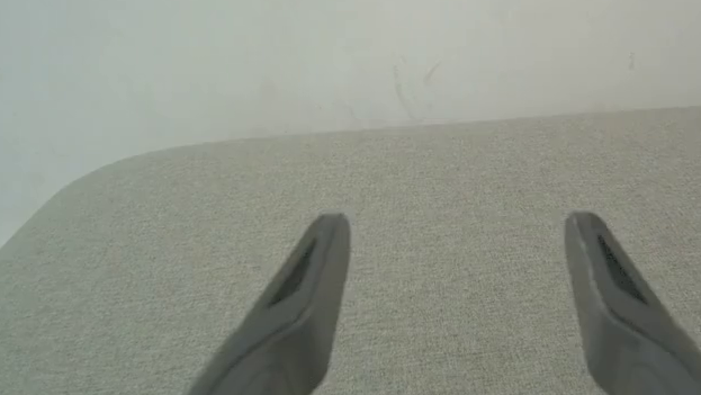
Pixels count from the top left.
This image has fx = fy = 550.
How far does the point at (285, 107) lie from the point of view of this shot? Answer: 66.1 centimeters.
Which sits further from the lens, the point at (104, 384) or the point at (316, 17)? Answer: The point at (316, 17).
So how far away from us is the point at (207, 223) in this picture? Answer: 40.0 centimeters.
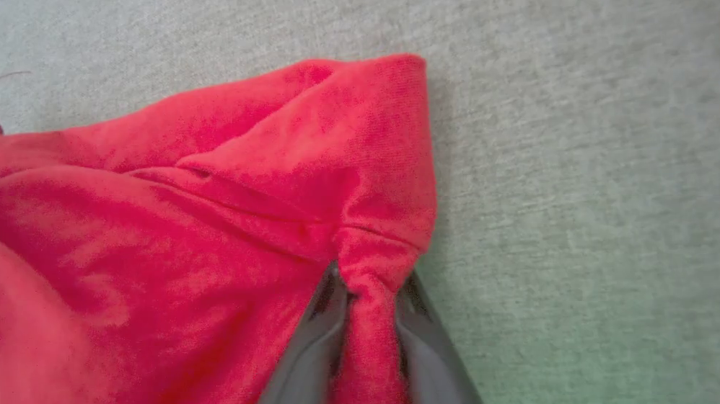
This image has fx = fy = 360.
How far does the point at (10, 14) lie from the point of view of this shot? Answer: 20.2 centimeters.
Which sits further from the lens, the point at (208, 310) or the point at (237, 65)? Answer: The point at (237, 65).
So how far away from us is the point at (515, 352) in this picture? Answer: 8.8 centimeters.
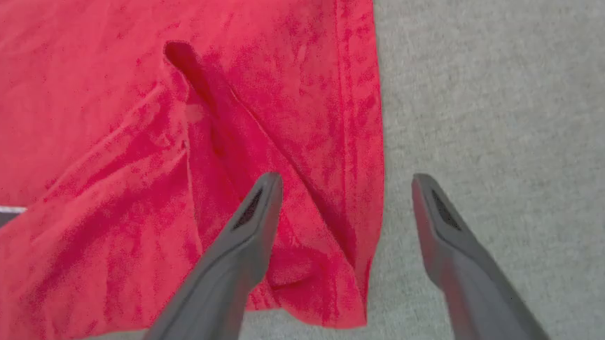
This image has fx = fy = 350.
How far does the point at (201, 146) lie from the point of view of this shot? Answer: 14.9 centimeters.
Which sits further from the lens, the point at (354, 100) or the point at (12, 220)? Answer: The point at (12, 220).
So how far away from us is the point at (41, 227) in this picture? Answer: 16.4 centimeters.
